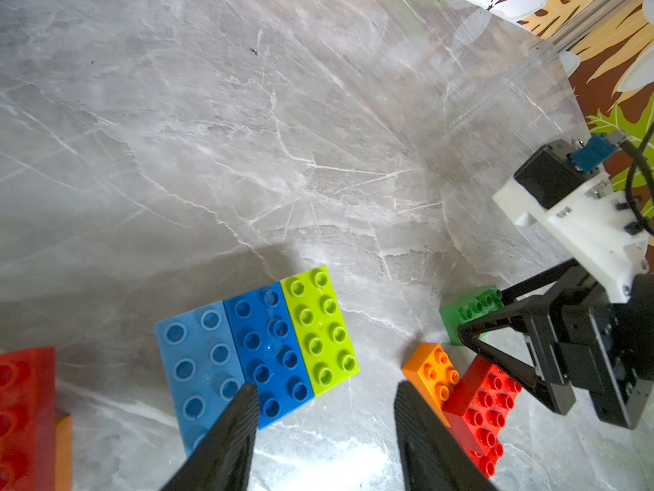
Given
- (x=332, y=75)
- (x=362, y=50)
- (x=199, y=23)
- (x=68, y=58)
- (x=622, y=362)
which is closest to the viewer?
(x=622, y=362)

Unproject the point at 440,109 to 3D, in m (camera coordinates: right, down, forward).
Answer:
(0.140, -0.157, 0.338)

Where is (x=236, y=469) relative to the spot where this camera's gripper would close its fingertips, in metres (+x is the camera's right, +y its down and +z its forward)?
(-0.025, 0.010, -0.018)

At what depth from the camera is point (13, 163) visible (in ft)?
0.495

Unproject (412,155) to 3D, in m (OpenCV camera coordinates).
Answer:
(0.092, -0.091, 0.295)

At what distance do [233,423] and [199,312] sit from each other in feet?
0.241

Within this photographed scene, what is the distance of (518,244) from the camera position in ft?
1.107

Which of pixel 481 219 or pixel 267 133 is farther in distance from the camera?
pixel 481 219

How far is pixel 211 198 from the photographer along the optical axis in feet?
0.632

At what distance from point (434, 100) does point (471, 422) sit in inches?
12.56

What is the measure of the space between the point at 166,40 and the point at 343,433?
0.981ft

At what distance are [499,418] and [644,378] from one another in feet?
0.291

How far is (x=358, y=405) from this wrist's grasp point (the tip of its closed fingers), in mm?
123

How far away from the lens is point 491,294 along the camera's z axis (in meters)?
0.262

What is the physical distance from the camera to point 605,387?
151 millimetres

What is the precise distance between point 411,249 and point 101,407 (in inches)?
9.46

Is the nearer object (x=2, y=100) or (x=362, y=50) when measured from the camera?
(x=2, y=100)

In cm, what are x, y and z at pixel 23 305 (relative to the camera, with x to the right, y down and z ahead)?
(-15.3, 2.8, 13.9)

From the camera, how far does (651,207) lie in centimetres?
51.3

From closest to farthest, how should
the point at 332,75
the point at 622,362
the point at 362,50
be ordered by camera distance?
the point at 622,362 < the point at 332,75 < the point at 362,50

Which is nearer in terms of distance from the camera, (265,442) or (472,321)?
(265,442)

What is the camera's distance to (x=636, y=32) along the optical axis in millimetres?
514

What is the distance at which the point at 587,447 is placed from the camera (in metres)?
0.299

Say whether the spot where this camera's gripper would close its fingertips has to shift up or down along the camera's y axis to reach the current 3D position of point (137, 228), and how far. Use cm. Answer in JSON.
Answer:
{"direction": "up", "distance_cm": 5.9}

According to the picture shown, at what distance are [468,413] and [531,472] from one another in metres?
0.130

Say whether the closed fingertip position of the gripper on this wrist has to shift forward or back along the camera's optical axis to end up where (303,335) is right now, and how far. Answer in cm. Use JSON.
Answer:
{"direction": "forward", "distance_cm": 6.2}

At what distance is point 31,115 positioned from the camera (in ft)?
0.523
